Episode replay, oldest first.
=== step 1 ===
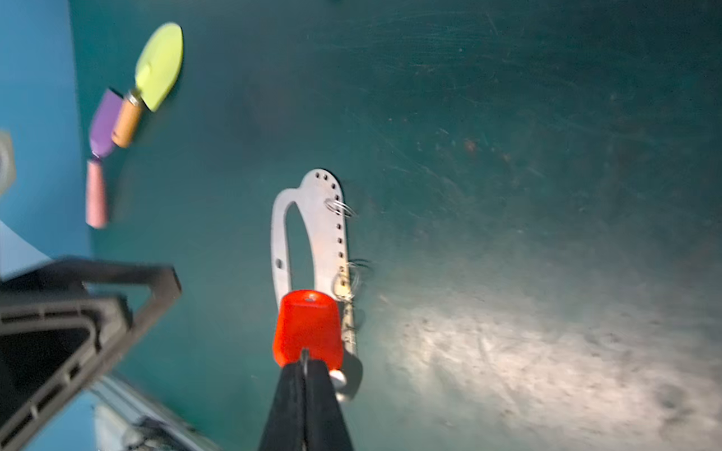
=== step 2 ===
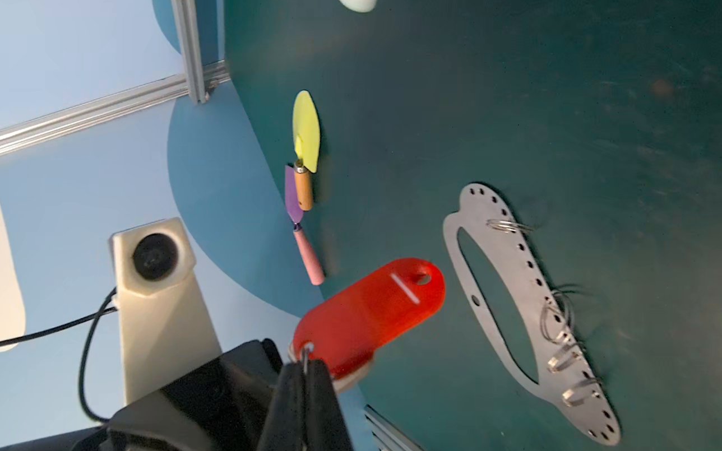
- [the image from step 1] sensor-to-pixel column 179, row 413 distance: 19.1 inches
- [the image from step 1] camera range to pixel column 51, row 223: 23.1 inches
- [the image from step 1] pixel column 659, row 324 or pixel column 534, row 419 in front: Pixel column 659, row 324
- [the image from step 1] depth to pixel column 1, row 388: 5.2 inches
